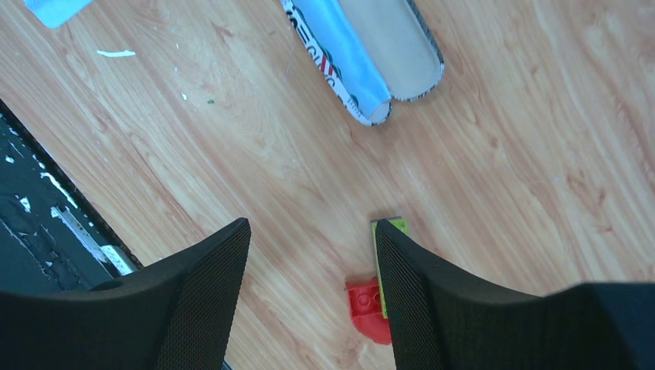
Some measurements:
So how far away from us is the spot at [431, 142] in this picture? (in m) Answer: 0.341 m
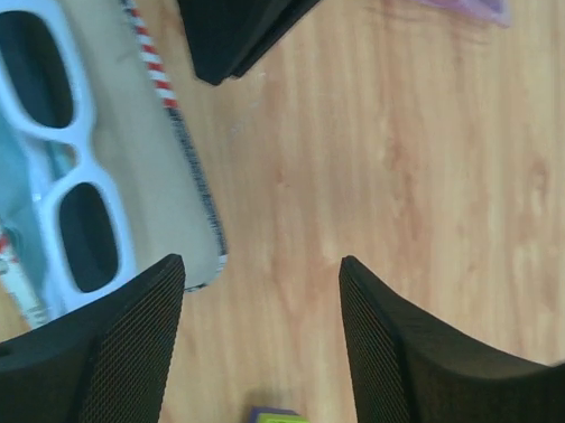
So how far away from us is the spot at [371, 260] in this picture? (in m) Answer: 0.354 m
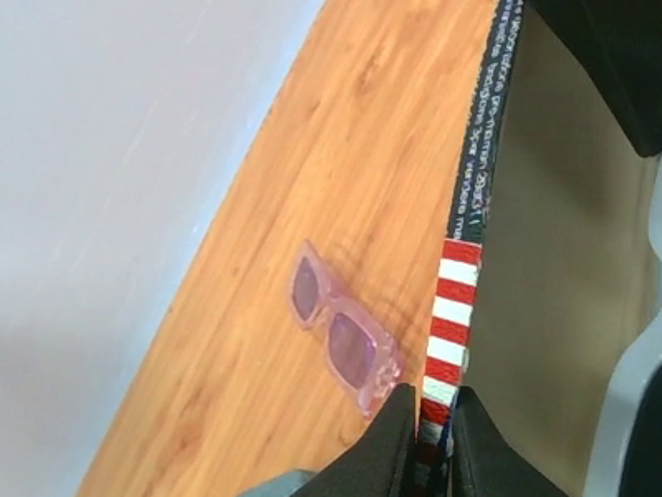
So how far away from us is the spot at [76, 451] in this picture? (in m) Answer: 0.711 m
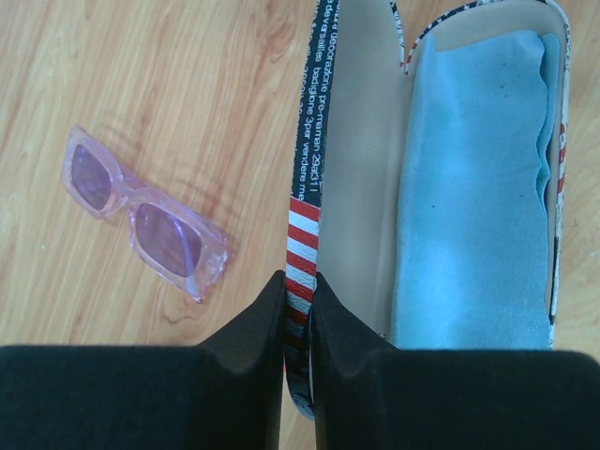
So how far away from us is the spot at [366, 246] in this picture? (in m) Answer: 0.153 m
